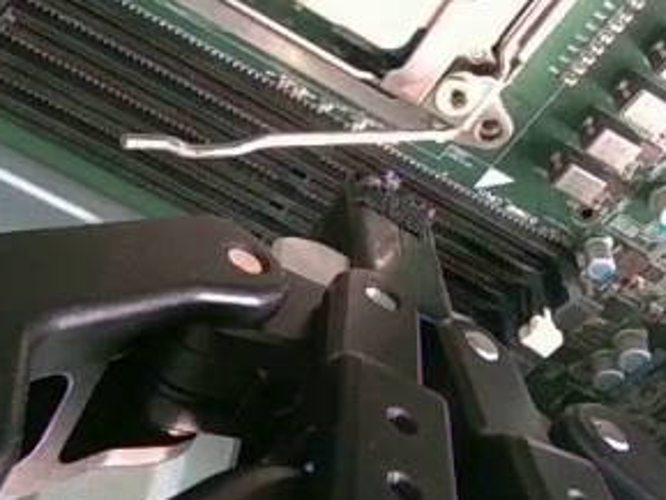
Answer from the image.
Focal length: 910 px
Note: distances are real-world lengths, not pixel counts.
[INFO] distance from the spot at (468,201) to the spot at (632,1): 5.4 cm.
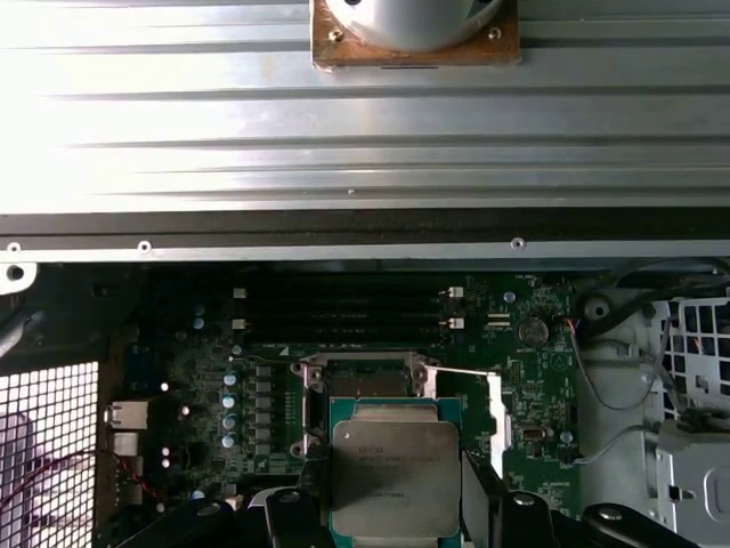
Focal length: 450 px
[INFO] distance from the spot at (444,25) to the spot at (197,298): 26.0 cm.
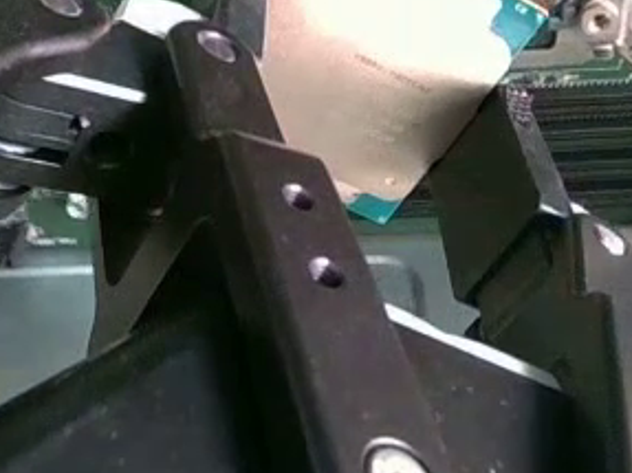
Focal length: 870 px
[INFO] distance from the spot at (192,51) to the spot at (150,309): 3.3 cm.
